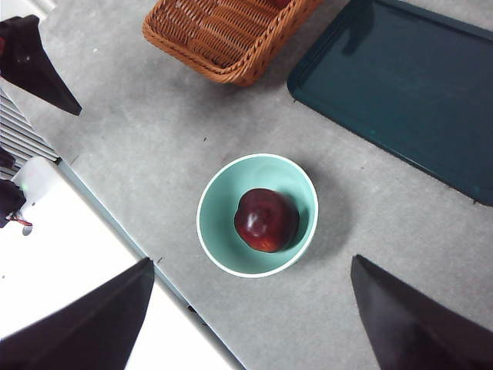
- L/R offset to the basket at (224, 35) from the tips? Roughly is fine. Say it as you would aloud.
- Four centimetres left
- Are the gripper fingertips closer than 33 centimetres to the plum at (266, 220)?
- Yes
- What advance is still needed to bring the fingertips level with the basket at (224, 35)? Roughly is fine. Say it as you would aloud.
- Forty-two centimetres
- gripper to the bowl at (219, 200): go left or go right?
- Left
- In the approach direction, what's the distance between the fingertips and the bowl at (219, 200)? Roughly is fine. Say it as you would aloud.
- Twenty-two centimetres
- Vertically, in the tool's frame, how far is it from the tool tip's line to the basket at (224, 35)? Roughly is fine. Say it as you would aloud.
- Nine centimetres up
